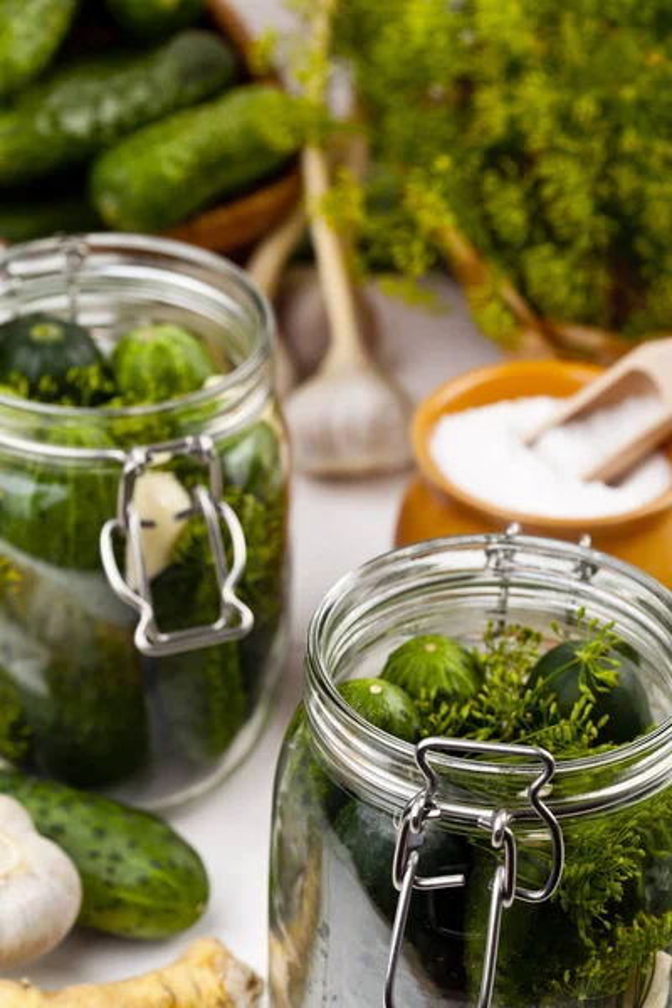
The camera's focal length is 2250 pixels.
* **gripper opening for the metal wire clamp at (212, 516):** 1.7 inches.
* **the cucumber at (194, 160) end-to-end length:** 3.6 inches.
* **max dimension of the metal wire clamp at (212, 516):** 2.6 inches.
